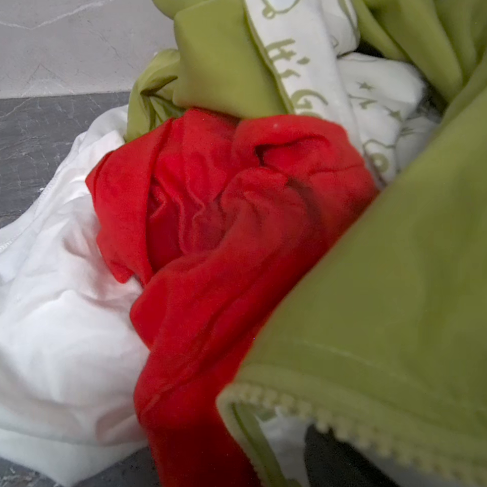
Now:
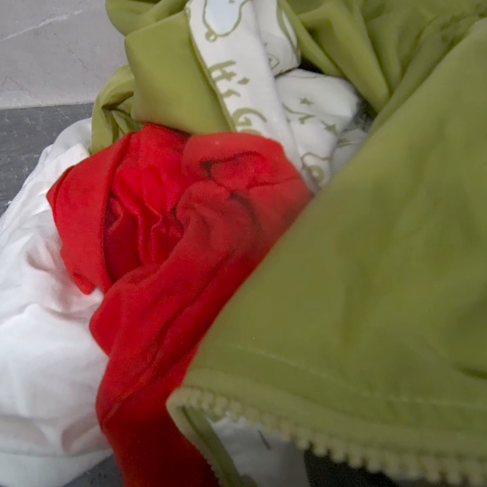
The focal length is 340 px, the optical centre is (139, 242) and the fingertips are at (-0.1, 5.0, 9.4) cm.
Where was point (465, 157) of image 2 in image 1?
out of view
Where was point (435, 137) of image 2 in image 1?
out of view
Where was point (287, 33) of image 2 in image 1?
[348, 12]
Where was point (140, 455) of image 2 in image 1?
[178, 450]
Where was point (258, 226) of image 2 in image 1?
[317, 216]
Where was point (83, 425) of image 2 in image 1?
[117, 415]
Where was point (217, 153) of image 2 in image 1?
[275, 137]
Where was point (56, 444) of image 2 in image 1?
[89, 433]
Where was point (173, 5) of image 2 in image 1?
out of view
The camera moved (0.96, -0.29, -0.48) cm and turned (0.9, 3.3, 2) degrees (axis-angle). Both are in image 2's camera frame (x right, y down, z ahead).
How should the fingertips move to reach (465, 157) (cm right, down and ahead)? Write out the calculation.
Match in image 1: out of view, so can't triangulate
Estimated depth ≈ 11.4 cm
Right of the camera ≈ 11.0 cm
Down from the camera ≈ -2.7 cm
From the fingertips = (right, down, depth) − fingertips = (11.0, -2.7, 11.4) − (-0.1, 5.0, 9.4) = (11.1, -7.7, 2.0) cm
If I closed now, would that point be between the fingertips? no
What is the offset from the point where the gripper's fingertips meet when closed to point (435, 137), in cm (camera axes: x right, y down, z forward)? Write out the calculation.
Match in image 1: out of view, so can't triangulate
Estimated depth ≈ 11.5 cm
Right of the camera ≈ 10.1 cm
Down from the camera ≈ -3.4 cm
From the fingertips = (right, down, depth) − fingertips = (10.1, -3.4, 11.5) − (-0.1, 5.0, 9.4) = (10.2, -8.4, 2.1) cm
If I closed now, would that point be between the fingertips? no
